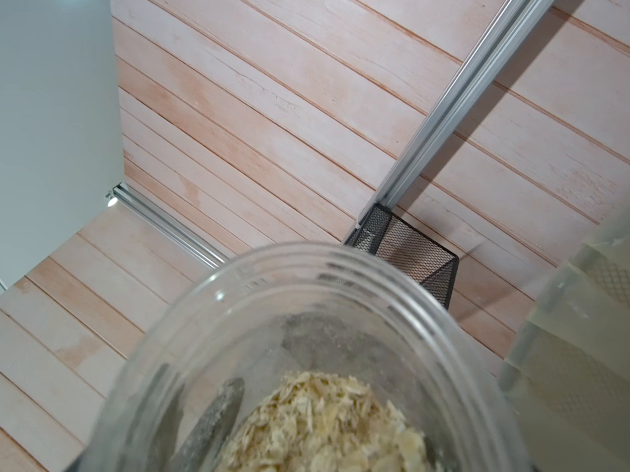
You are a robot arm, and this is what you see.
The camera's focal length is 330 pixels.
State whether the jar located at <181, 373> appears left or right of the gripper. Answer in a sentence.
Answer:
Measured against the claw, the jar located at <181, 373> lies left.
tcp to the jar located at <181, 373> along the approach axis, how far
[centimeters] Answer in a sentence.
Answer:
Looking down the gripper's axis, the fingertips are behind the jar located at <181, 373> by 1.0 centimeters.
